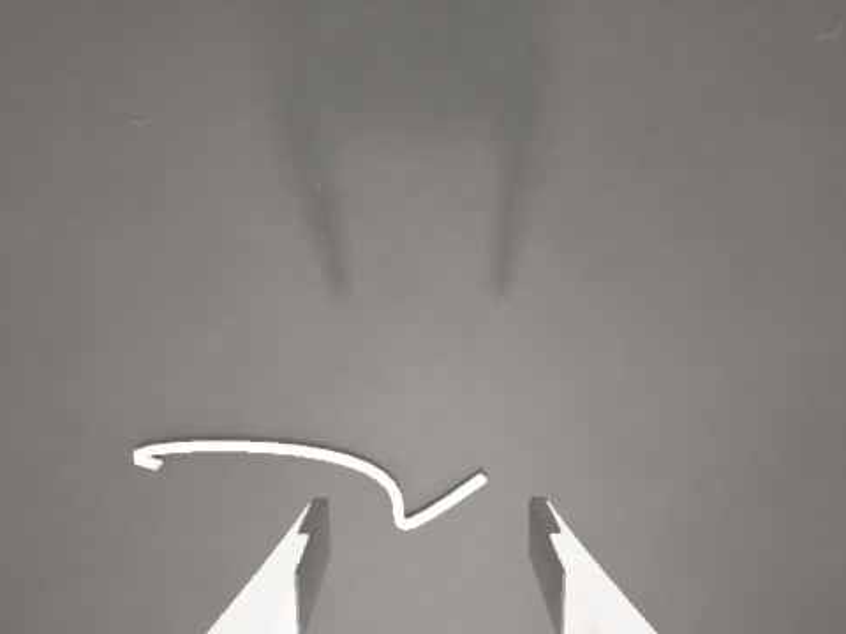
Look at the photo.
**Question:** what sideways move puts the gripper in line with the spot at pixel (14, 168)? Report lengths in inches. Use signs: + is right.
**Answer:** -8.4

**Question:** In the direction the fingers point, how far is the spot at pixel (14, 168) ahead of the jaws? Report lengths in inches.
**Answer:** 4.2

